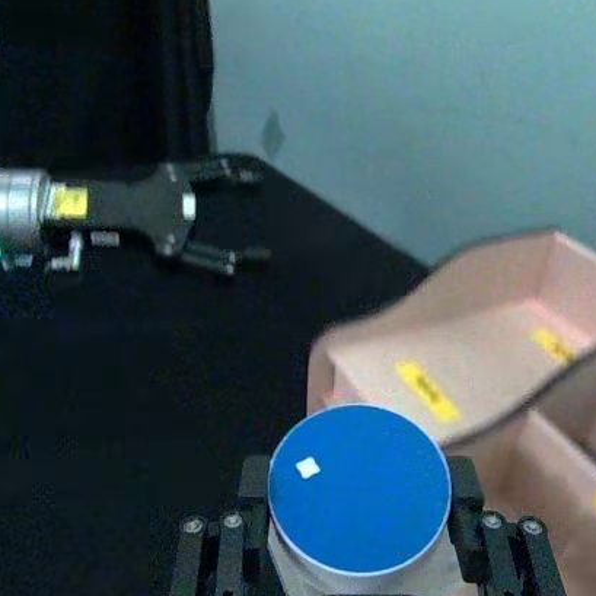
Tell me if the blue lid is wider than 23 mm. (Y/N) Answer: Y.
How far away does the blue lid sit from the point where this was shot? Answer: About 147 mm.
